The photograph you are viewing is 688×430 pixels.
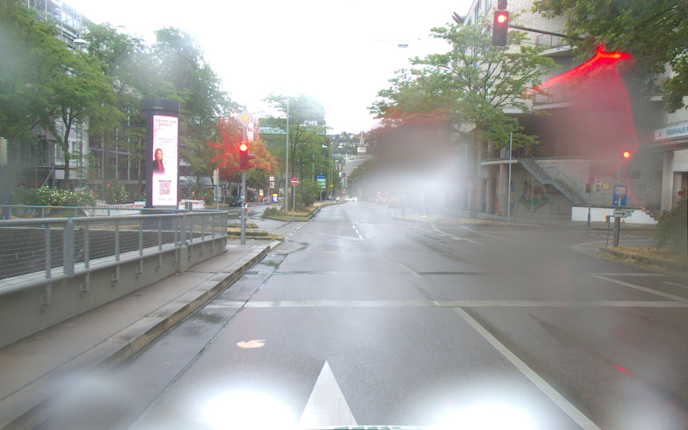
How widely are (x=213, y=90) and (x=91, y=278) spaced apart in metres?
71.6

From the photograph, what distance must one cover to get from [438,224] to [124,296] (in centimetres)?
3151

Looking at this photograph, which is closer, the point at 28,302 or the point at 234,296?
the point at 28,302

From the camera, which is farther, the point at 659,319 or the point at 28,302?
the point at 659,319

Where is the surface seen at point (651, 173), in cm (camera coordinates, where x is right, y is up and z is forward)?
(2238, 264, 4291)

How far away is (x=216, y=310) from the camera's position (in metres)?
8.46

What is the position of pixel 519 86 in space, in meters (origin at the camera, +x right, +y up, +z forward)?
(11.29, 7.93, 38.59)

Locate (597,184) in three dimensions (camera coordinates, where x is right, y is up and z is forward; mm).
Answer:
(15852, 1629, 37066)

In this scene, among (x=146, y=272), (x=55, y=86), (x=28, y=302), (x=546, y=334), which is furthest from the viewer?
(x=55, y=86)

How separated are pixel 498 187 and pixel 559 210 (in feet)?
33.2

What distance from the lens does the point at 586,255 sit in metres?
17.4

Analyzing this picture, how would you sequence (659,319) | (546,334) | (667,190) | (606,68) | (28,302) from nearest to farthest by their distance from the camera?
(28,302) → (546,334) → (659,319) → (606,68) → (667,190)

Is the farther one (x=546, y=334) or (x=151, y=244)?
(x=151, y=244)

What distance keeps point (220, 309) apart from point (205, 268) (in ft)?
12.2

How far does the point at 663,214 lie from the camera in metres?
16.6

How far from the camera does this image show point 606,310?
331 inches

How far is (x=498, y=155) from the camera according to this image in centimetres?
5252

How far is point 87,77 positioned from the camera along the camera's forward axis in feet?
120

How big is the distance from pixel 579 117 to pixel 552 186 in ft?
24.9

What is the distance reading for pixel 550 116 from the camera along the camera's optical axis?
51.1 meters

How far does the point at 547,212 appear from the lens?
4856cm

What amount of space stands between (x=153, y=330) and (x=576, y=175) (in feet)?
147

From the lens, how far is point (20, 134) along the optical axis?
32607 mm
